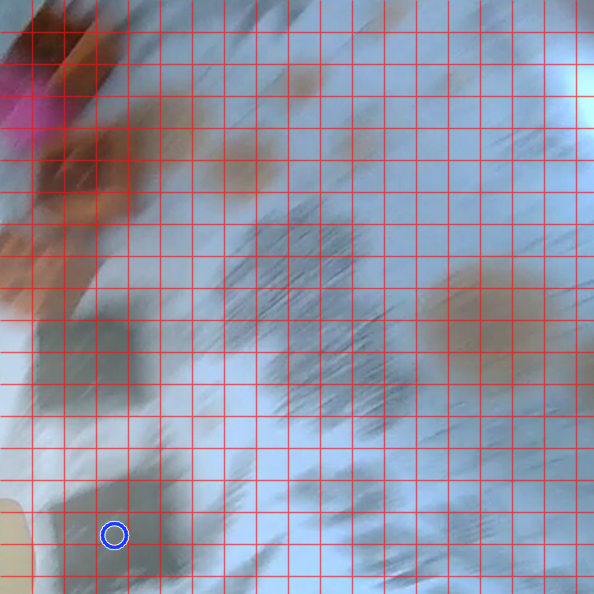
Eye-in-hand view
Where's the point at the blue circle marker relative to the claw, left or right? left
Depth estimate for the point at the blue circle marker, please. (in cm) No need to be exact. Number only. 20
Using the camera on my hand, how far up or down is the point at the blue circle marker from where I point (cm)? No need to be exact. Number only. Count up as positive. -8
